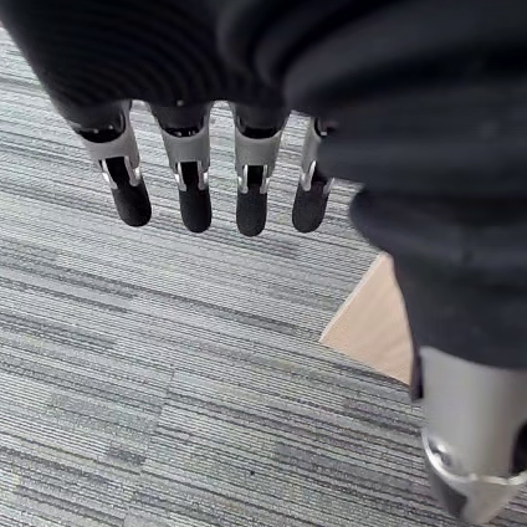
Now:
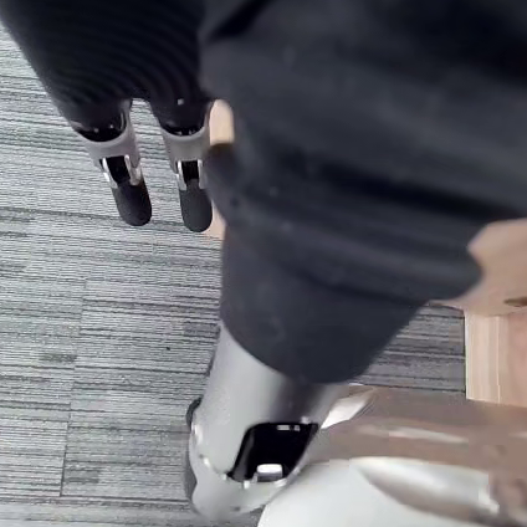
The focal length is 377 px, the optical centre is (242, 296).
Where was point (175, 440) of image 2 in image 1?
out of view
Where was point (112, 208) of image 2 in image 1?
[217, 297]
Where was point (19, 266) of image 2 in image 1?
[110, 342]
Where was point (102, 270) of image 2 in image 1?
[194, 361]
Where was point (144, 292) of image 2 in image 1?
[236, 396]
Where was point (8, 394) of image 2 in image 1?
[59, 489]
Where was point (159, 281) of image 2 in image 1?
[255, 386]
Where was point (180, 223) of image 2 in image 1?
[287, 324]
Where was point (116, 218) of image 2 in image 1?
[220, 307]
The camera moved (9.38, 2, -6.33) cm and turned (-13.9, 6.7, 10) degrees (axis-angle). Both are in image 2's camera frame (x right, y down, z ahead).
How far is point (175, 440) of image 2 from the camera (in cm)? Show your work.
Match in image 1: out of view, so can't triangulate
Depth ≈ 55.3 cm
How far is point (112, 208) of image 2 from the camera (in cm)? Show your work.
Match in image 1: (217, 297)
Lens distortion: small
With the camera's turn undone = (217, 297) rotated by (13.9, -6.7, -10) degrees = (163, 212)
Parallax in x = 163 - 112 = 51 px
Pixels from centre = 163 - 242 = -79 px
Depth = (focal length * move right - pixels from centre * move ahead) / parallax = (377 * 9.38 - (-79) * (-6.33)) / 51 = (3536.26 - 500.07) / 51 = 3036.19 / 51 = 59.5 cm
